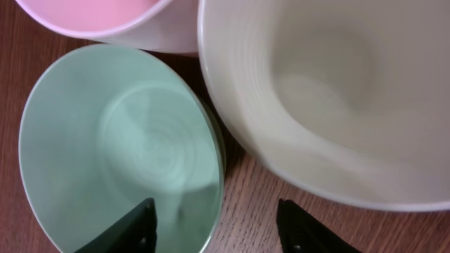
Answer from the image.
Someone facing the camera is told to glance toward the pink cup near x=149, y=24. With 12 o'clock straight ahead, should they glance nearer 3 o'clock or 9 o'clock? 3 o'clock
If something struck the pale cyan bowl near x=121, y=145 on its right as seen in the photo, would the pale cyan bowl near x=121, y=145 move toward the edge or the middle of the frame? the edge
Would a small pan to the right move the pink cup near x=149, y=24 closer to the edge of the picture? yes
